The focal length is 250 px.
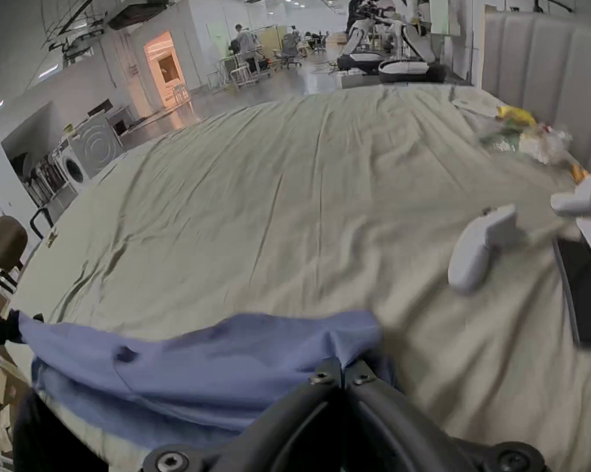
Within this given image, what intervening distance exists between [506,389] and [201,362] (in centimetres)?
28.3

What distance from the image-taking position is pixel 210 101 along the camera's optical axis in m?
4.530

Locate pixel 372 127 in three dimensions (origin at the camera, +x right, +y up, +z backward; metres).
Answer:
(0.168, 0.256, -0.519)

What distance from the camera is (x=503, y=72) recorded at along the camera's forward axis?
0.488 meters

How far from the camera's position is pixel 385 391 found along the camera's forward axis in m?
0.070

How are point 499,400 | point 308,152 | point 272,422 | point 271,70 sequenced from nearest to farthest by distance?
1. point 272,422
2. point 499,400
3. point 308,152
4. point 271,70

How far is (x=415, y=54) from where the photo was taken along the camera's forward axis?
1.991m

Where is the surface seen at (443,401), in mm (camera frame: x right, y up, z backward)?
(115, -135, -143)

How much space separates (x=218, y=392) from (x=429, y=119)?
660 mm

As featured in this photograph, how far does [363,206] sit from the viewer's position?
0.332 meters

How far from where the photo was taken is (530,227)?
228 mm

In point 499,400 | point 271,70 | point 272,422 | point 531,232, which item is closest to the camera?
point 272,422

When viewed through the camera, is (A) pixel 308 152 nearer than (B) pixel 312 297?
No

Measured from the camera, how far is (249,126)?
72.6 cm

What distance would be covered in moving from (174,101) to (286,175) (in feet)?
24.486

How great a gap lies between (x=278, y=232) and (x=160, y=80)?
8145 millimetres

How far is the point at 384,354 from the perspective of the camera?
7.43 inches

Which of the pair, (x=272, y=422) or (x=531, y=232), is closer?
(x=272, y=422)

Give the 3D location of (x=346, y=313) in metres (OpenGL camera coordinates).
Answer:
(0.049, -0.076, -0.229)

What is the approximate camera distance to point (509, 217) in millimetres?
202

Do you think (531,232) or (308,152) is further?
(308,152)

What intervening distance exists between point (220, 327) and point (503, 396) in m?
0.282

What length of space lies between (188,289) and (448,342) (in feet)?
1.025
